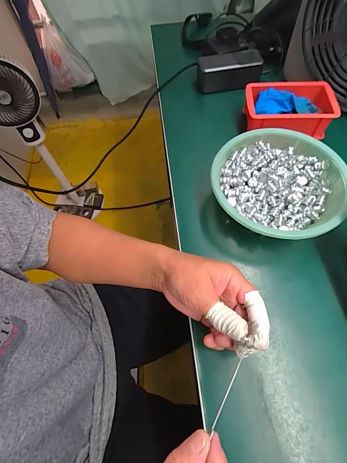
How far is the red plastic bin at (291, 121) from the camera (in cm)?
44.0
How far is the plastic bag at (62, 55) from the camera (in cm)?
140.5
